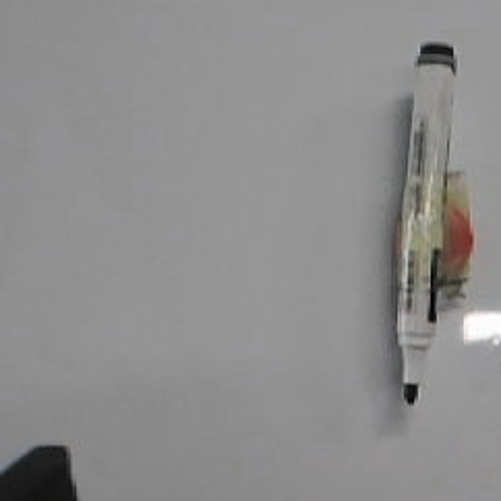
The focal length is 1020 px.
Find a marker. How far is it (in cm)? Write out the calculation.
Location: (435, 67)
Edges: (411, 402), (434, 45)
Apparent size = √((434 - 411)² + (402 - 45)²) = 358 px
Actual size ≈ 13.4 cm
Distance = focal length × actual size / apparent size = 1020 × 13.4 / 358 = 38.2 cm
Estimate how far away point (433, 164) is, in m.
0.385
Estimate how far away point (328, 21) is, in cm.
41.2
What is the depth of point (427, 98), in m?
0.387
